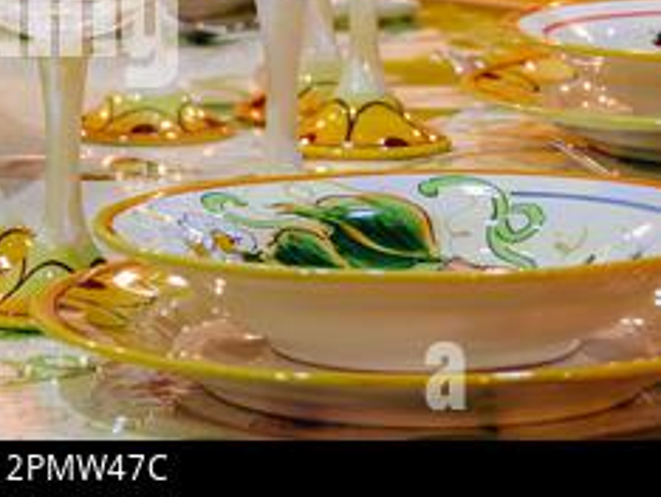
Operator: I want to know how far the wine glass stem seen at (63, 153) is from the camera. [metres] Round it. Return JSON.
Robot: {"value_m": 1.56}
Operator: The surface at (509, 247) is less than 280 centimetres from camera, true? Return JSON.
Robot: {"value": true}
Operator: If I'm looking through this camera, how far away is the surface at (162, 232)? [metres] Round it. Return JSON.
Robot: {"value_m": 1.46}
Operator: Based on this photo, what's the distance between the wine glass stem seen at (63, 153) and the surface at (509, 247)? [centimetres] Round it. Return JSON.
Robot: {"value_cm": 17}
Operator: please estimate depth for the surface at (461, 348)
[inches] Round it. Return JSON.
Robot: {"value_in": 56}
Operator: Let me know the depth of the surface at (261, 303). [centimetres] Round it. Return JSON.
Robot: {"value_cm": 140}
